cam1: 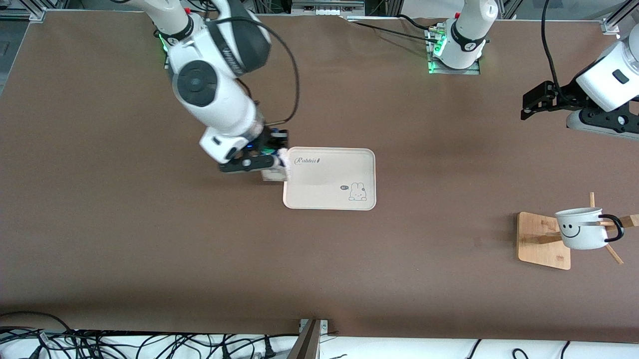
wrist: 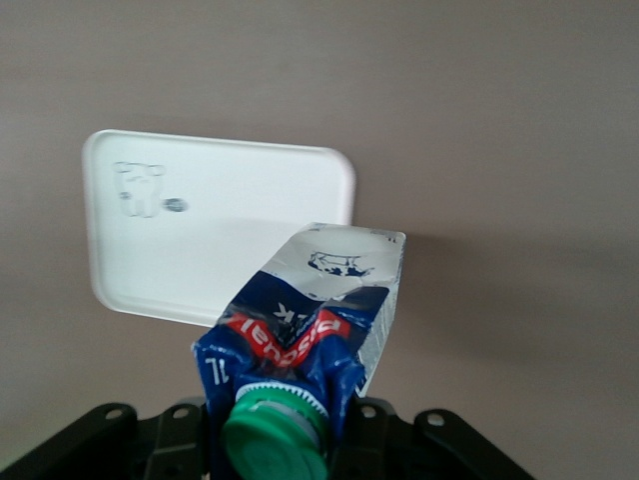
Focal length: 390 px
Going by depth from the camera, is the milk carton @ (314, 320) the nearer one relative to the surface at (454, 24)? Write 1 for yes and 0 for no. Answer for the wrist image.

1

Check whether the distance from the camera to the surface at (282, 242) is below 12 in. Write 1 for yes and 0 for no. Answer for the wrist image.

0

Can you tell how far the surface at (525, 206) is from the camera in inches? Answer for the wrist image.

15.1

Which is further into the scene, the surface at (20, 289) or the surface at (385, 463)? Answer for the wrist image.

surface at (20, 289)

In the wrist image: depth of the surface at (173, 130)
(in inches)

16.8

